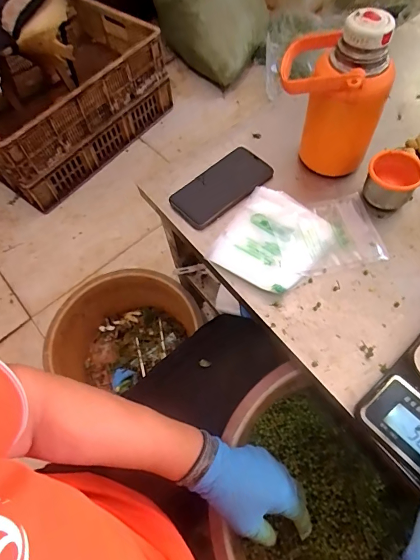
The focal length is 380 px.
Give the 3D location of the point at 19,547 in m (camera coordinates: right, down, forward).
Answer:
(-0.097, 0.137, 0.195)

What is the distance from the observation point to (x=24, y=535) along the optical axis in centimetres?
20.3

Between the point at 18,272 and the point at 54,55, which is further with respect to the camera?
the point at 18,272

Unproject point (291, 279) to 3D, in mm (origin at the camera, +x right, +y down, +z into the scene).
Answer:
(104, -1, 486)

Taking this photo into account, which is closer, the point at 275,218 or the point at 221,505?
the point at 221,505

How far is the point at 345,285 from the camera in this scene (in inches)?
19.33

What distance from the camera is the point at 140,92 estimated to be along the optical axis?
1219 millimetres

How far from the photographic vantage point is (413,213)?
546 mm

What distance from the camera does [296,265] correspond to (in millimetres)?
498

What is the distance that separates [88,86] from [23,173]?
0.308 meters

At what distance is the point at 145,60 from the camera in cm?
120.6

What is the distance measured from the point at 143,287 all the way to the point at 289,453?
0.536 m

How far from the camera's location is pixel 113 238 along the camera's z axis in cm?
116.2

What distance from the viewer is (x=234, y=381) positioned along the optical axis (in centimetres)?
51.3

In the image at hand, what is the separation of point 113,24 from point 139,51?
277 millimetres

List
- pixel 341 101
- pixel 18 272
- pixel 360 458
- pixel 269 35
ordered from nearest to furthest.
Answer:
pixel 341 101 < pixel 360 458 < pixel 18 272 < pixel 269 35

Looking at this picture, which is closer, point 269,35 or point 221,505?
point 221,505

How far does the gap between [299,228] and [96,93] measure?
0.862m

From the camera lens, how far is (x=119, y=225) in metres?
1.186

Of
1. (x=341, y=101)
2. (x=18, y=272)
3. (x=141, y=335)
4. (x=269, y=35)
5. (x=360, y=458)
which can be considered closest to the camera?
(x=341, y=101)

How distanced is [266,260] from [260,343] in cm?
11.8

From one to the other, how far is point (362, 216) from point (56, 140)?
91.1 centimetres

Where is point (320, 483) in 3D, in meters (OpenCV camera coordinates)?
(0.139, 0.256, 0.480)
